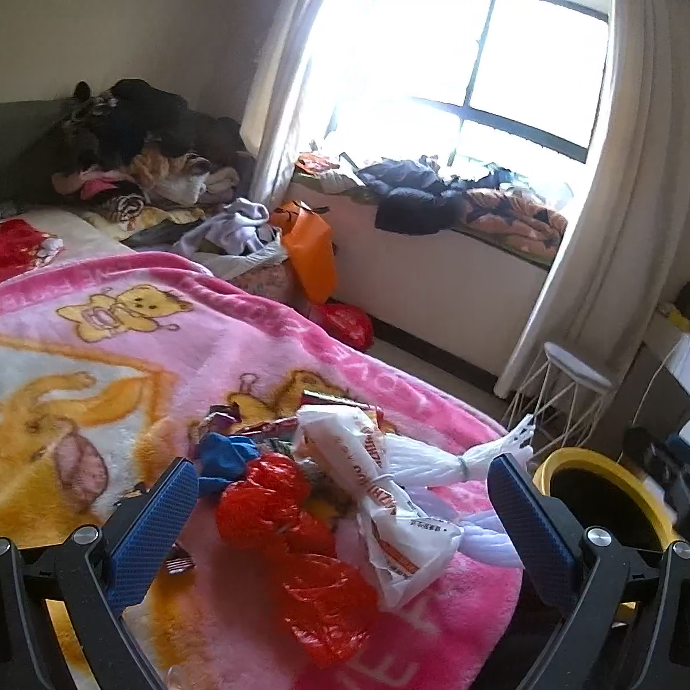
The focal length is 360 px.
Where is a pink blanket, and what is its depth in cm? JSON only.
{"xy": [48, 434], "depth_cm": 24.2}
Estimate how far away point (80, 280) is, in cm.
54.1
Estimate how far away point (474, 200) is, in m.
1.358
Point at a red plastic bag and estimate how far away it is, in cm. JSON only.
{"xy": [345, 322], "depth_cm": 161.3}
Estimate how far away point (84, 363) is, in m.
0.348
